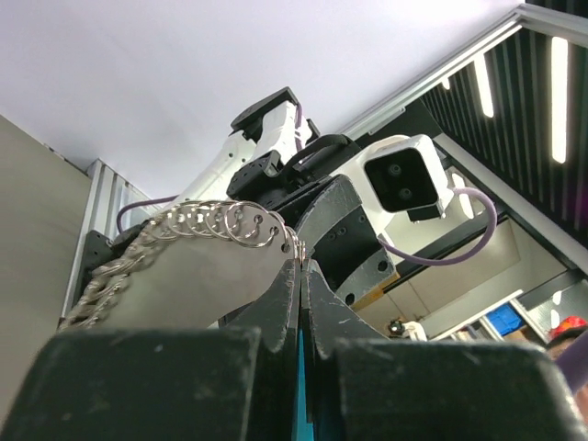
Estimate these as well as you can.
How far apart are the spot at pixel (400, 64) and the spot at pixel (560, 67) in real space, point to point? No need to be exact.
2.5 meters
Let me check the distance from the spot at pixel (461, 88) to the spot at pixel (317, 209). No need to be exact.
4.4 meters
Of the two, the spot at pixel (400, 64) and the spot at pixel (560, 67), which one is farther back?
the spot at pixel (560, 67)
Work out whether the spot at pixel (57, 44) or the spot at pixel (506, 73) is the more distant one.
the spot at pixel (506, 73)
How far from the camera would you say the spot at pixel (514, 72) is? No need to be exact.
3.1 meters
